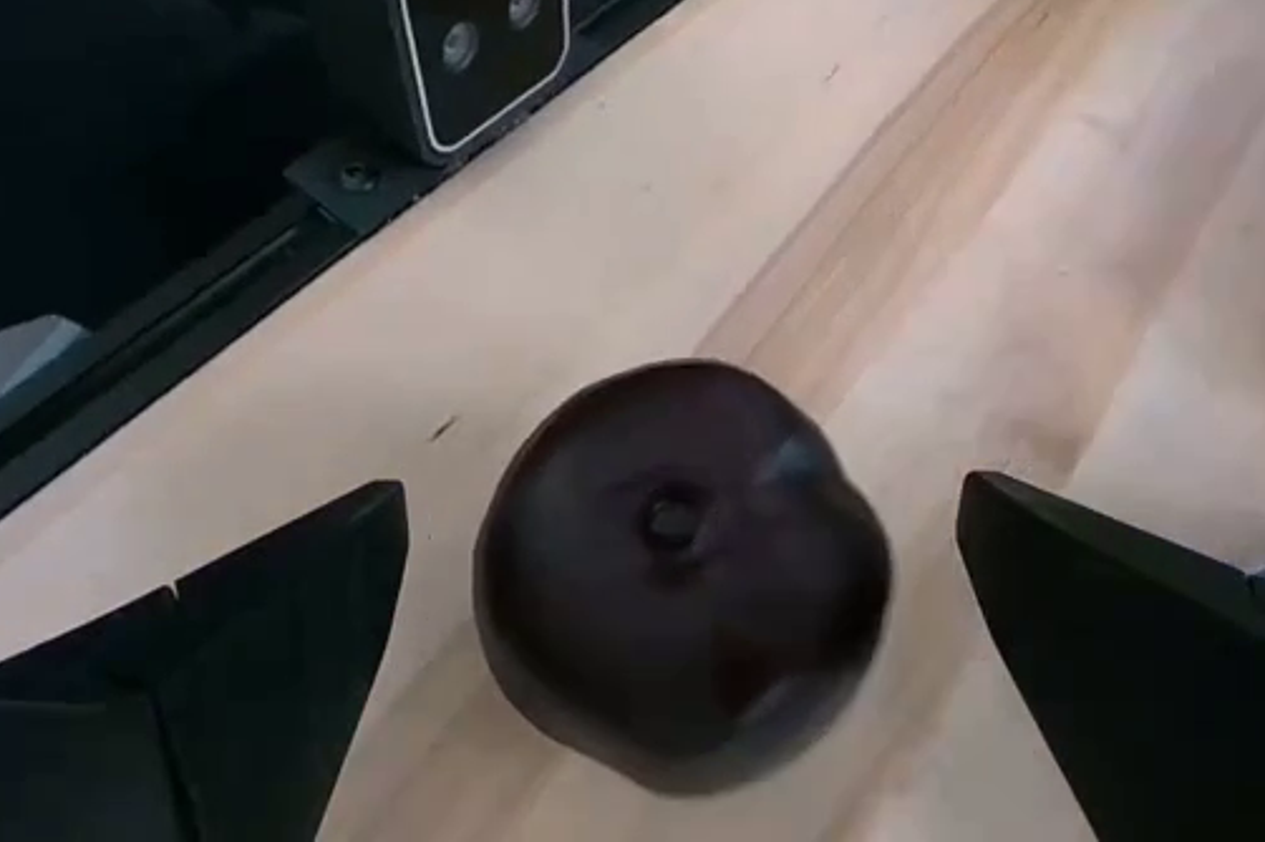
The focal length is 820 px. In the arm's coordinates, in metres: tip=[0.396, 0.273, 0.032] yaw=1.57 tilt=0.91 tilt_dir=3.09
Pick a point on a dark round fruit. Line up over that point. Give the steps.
Dark round fruit: pixel (681, 576)
Where the gripper would land: (705, 521)
Offset right in the image ~ -0.005 m
Offset up in the image ~ -0.011 m
Image right, in the arm's axes = (cos(yaw), sin(yaw)) = (cos(1.57), sin(1.57)) = (0.001, 1.000)
Image up, in the arm's axes = (-sin(yaw), cos(yaw)) = (-1.000, 0.001)
Move = offset right * image right + offset up * image up = -0.005 * (0.001, 1.000) + (-0.011) * (-1.000, 0.001) = (0.011, -0.005) m
Goal = tip + move = (0.396, 0.273) + (0.011, -0.005) = (0.407, 0.268) m
Distance to move = sqrt(0.011**2 + (-0.005)**2) = 0.012 m
Lined up before the move (within 0.02 m)? 0.012 < 0.02, so yes
